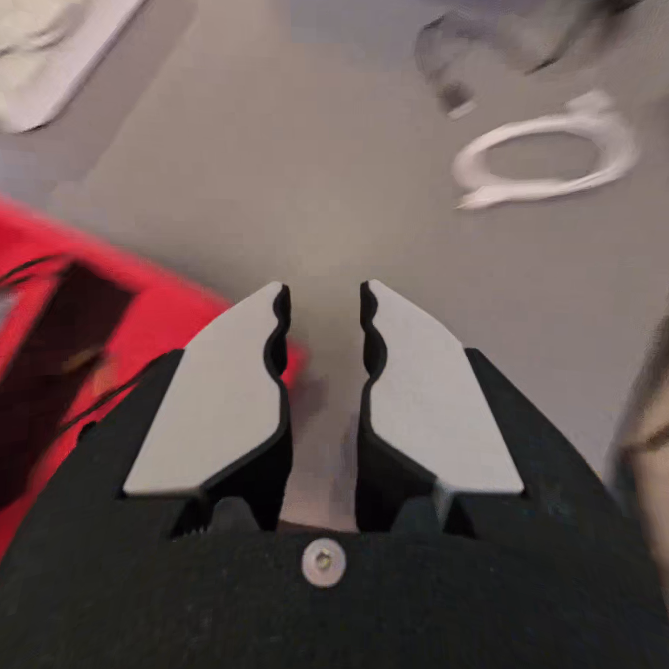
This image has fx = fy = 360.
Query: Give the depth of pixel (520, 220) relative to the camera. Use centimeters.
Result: 26.5 centimeters
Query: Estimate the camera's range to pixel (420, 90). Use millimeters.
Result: 290 millimeters
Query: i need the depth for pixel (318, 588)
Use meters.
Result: 0.049 meters
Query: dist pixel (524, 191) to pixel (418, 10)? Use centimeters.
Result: 19.6 centimeters
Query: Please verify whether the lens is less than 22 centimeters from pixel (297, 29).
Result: no
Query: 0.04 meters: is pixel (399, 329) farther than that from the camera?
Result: yes
